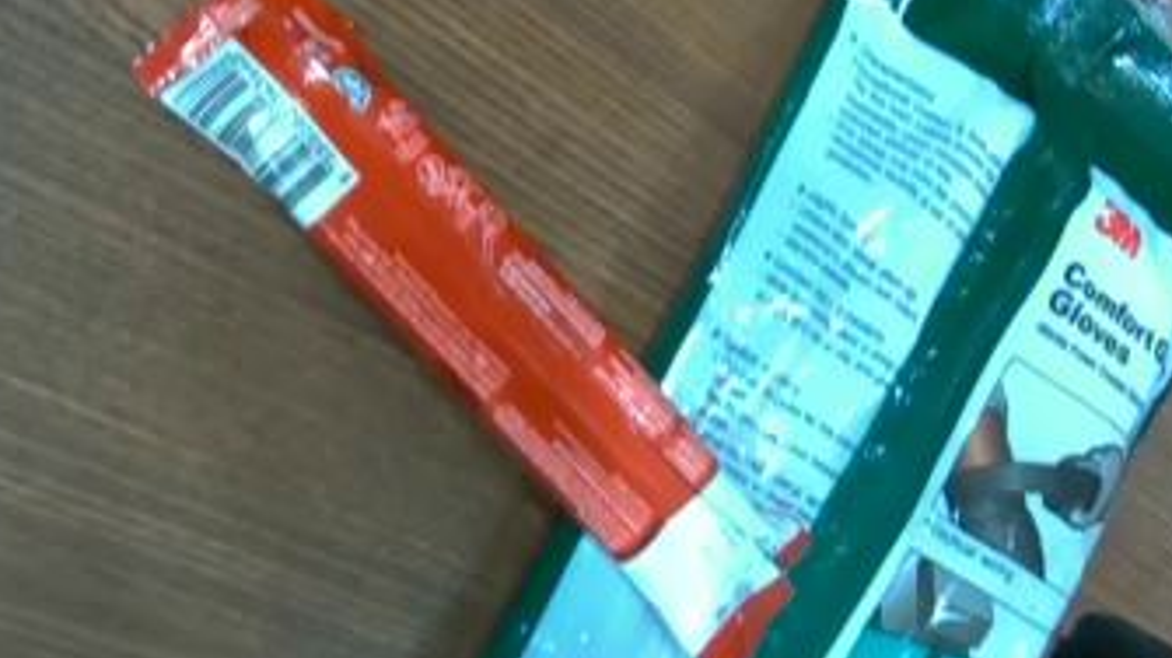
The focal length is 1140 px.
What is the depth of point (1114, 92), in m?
0.25
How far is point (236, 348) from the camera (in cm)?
20.0
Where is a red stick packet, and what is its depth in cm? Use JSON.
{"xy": [260, 71], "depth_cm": 19.3}
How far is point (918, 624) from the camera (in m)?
0.24
